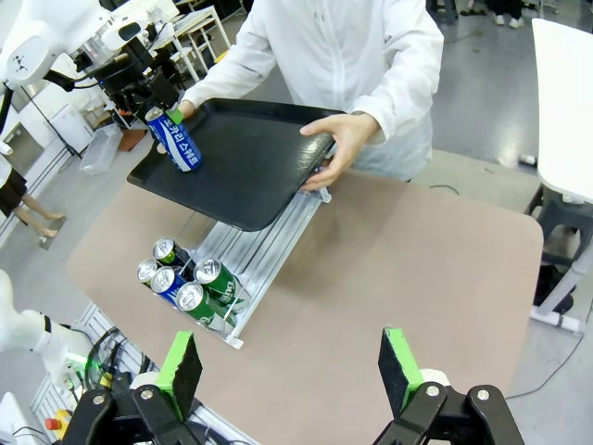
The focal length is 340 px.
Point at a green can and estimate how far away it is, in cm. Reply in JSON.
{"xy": [210, 273], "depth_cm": 53.6}
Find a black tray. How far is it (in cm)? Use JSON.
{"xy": [258, 159], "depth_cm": 59.9}
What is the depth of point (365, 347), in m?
0.539
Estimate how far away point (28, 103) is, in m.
2.956
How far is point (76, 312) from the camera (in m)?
2.023
